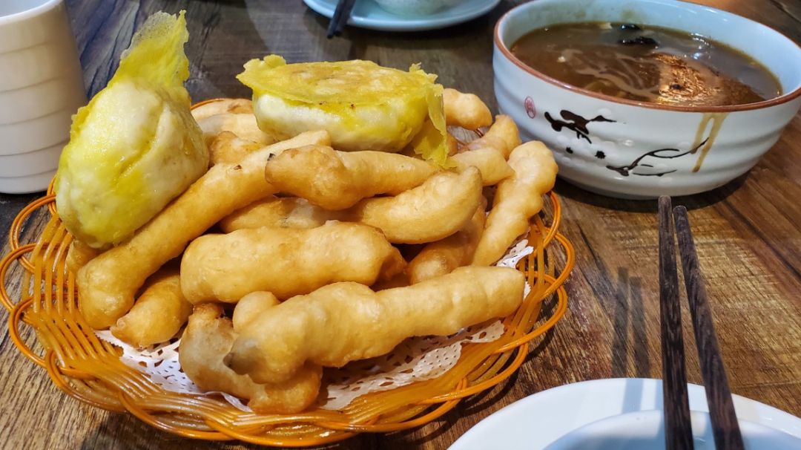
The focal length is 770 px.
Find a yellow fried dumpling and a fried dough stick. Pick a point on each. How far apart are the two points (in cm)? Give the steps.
Yellow fried dumpling: at (133, 141), depth: about 30.5 cm
Fried dough stick: at (369, 320), depth: about 29.2 cm
Offset in the image plane: about 11.7 cm
Depth offset = 30.5 - 29.2 = 1.3 cm
Straight-line distance = sqrt(offset in the image plane^2 + depth offset^2) = sqrt(11.7^2 + 1.3^2) = 11.8 cm
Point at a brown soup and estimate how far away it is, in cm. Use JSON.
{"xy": [646, 63], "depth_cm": 45.3}
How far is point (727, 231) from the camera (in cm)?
41.9
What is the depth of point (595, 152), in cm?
40.7
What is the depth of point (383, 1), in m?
0.629
